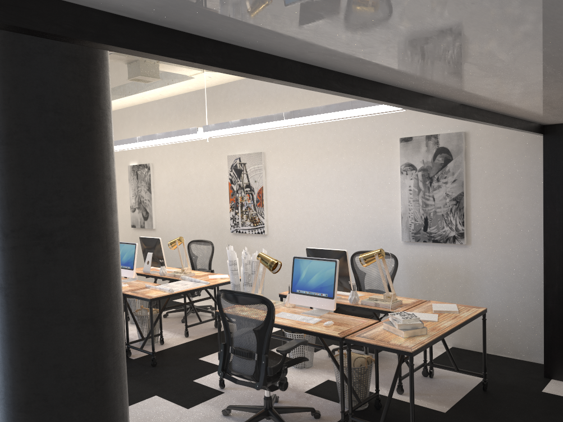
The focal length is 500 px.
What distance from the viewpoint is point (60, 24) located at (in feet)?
3.89

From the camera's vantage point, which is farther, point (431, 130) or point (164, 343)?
point (164, 343)

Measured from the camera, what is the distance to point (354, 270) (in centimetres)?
560

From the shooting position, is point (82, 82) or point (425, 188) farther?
point (425, 188)

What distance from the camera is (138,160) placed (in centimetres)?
929

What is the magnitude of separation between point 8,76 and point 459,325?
11.0 ft

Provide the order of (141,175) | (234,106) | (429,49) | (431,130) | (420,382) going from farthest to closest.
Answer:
(141,175), (234,106), (431,130), (420,382), (429,49)

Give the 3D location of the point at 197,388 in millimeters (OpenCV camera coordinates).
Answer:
(-767, 1630, 4547)

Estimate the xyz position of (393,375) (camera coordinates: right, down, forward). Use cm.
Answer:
(106, 156, 470)

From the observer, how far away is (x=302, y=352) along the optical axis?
4.90 meters

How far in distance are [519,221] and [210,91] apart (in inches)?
195

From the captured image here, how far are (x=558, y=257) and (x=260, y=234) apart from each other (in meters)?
4.01

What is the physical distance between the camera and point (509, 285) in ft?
16.5

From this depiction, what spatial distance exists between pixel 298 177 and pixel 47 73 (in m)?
4.97

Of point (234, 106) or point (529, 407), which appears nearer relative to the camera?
point (529, 407)

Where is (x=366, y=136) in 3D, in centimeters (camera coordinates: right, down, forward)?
(102, -90, 602)

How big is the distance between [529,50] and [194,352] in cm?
472

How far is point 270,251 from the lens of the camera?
718cm

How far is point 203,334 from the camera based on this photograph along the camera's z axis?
6238mm

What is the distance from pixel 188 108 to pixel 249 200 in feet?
6.78

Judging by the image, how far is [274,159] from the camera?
7.03m

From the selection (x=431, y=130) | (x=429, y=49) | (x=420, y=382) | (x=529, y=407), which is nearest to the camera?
(x=429, y=49)

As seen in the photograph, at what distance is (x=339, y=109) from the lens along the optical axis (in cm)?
427
